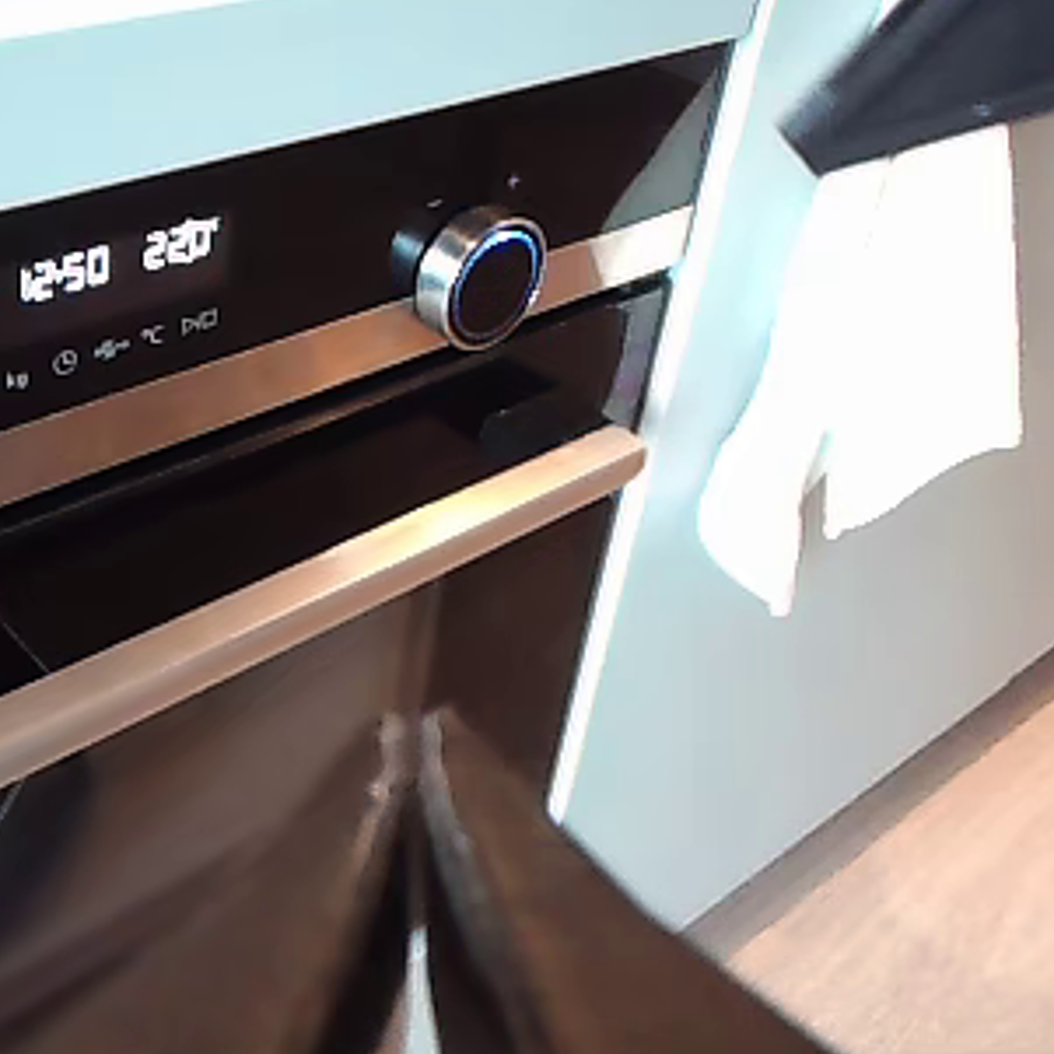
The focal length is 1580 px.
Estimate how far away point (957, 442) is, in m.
0.693
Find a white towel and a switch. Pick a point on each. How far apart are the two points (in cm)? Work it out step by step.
White towel: at (863, 362), depth ≈ 69.0 cm
Switch: at (477, 274), depth ≈ 53.6 cm
Offset in the image plane ≈ 17.9 cm
Depth offset = 69.0 - 53.6 = 15.4 cm
Total distance = √(offset in the image plane² + depth offset²) = √(17.9² + 15.4²) = 23.6 cm
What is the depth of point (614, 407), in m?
0.660
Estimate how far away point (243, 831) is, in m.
0.599
